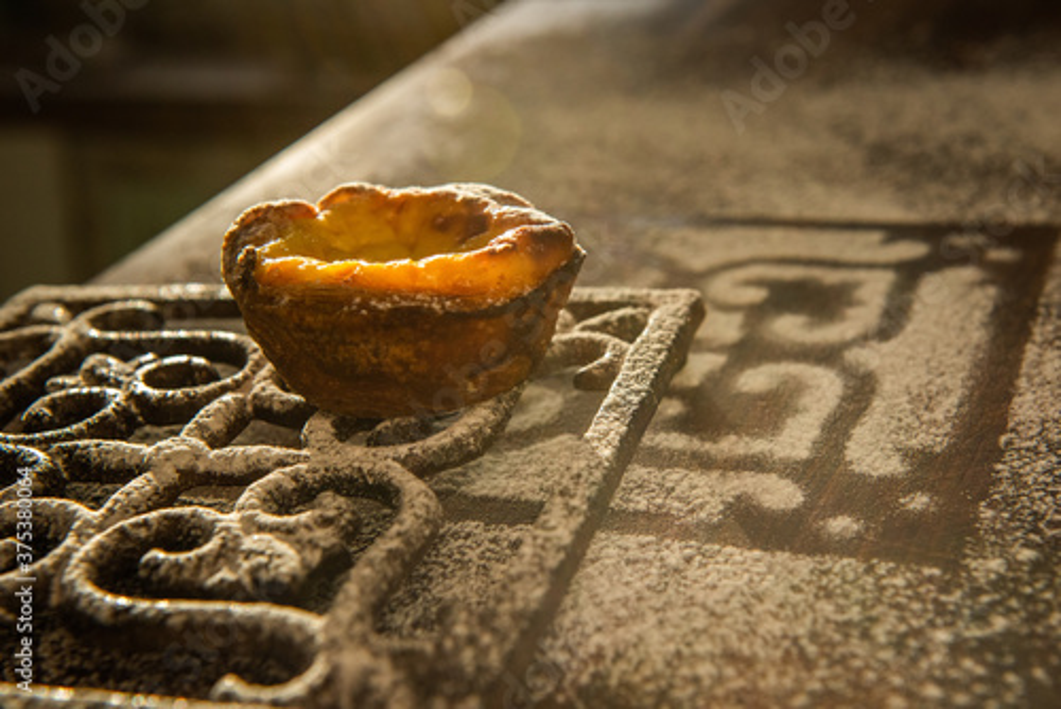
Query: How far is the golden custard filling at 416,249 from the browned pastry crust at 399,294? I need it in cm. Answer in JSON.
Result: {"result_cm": 2.9}
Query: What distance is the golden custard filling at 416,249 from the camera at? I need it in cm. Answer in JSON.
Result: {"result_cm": 30.0}
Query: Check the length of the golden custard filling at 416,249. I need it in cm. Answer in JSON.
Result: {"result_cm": 6.6}
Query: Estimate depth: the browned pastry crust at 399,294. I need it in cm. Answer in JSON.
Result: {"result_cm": 27.3}
